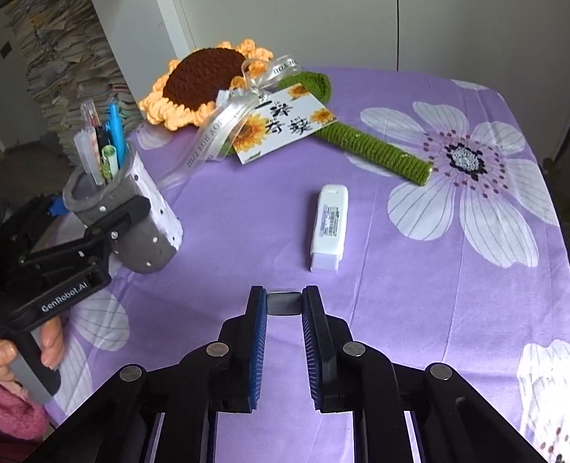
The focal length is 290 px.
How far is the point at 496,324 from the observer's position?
162mm

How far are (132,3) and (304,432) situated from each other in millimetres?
871

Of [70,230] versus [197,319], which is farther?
[70,230]

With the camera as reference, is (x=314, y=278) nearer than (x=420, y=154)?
Yes

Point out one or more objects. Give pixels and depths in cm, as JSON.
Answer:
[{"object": "pen holder", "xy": [136, 218], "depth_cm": 18.6}, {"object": "white correction tape", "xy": [329, 223], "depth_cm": 22.1}, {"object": "crochet sunflower", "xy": [211, 83], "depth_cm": 33.0}]

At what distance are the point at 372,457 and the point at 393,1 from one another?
685mm

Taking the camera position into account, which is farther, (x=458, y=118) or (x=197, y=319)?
(x=458, y=118)

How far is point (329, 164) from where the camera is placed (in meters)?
0.284

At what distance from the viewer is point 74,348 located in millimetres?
200

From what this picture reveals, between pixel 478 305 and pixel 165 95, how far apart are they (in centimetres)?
43.9

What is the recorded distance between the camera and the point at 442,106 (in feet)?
1.052

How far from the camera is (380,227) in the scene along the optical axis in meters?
0.231

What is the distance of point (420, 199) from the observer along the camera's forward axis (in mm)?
241

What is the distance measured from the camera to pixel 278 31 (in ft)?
1.838

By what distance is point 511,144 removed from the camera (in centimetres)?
26.1

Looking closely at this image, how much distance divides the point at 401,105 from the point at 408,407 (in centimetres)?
36.2

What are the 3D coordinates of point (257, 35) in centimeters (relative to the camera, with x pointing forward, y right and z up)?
(58.0, -6.7, 47.7)

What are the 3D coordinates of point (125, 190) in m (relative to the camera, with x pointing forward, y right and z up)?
(0.178, -0.111, 0.028)
